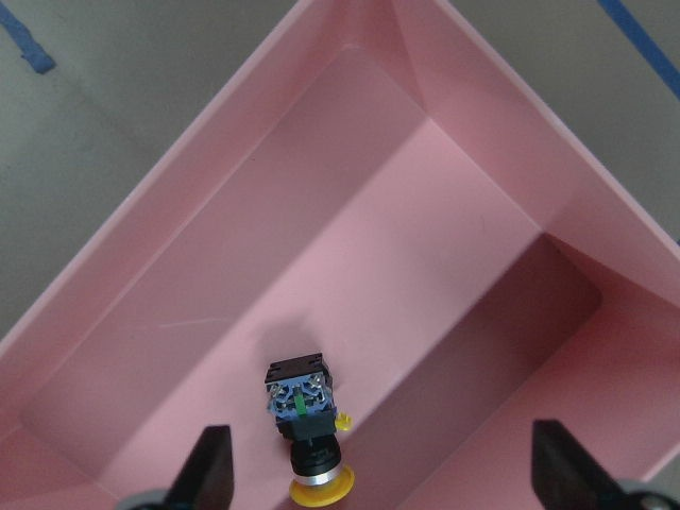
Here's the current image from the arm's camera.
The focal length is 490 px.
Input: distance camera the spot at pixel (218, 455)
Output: Roughly 5.1 inches from the viewpoint.
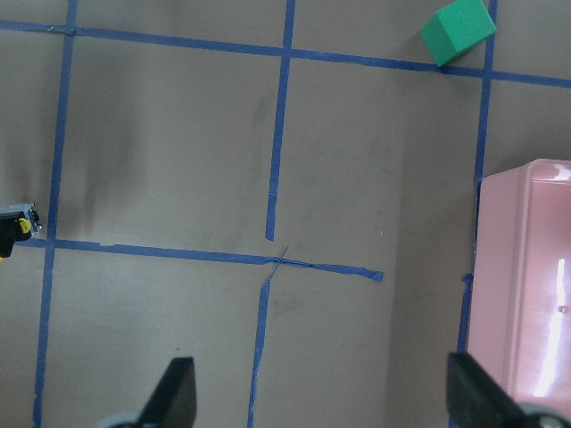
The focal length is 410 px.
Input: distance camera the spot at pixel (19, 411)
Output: Roughly 18.3 inches from the viewpoint.
